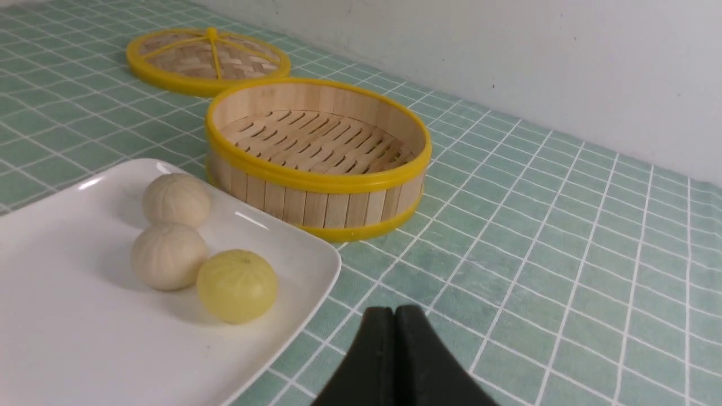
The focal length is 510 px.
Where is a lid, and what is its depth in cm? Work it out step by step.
Location: (192, 61)
Edge pixels: (129, 65), (288, 58)
Size in pixels = √((288 - 129)² + (65 - 58)²) = 159 px
Actual size ≈ 22.5 cm
Depth = focal length · actual size / size in pixels = 510 · 22.5 / 159 = 72.2 cm
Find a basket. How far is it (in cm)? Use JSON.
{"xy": [319, 147], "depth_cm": 55.2}
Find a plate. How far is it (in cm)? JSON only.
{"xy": [111, 343], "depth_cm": 33.0}
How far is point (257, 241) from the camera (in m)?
0.430
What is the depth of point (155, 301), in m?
0.364
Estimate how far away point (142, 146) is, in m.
0.549
